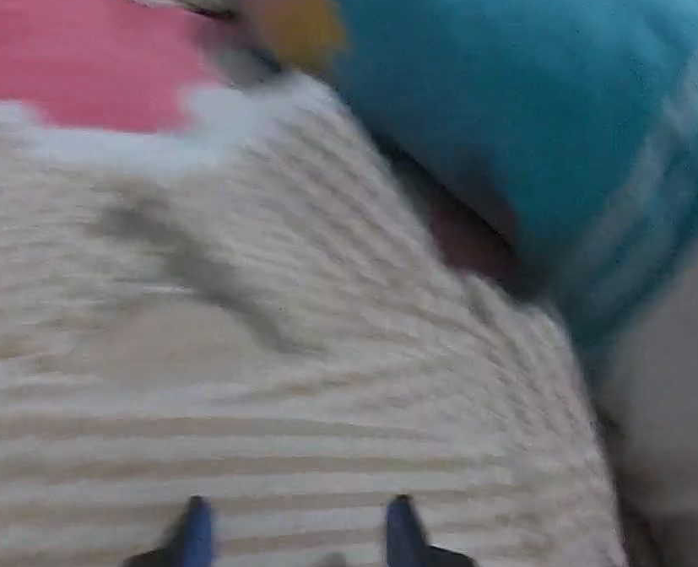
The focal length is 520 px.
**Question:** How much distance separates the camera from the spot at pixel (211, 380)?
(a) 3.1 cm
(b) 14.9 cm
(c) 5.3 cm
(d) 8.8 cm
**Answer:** b

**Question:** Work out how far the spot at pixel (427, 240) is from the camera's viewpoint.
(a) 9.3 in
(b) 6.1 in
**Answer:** a

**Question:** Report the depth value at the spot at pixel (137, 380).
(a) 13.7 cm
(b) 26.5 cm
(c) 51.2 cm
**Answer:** a

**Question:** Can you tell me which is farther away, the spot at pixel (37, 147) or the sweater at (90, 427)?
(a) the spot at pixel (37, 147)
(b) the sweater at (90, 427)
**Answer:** a

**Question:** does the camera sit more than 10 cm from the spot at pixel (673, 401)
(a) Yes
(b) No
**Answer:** a

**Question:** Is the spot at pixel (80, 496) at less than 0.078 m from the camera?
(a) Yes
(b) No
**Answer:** b

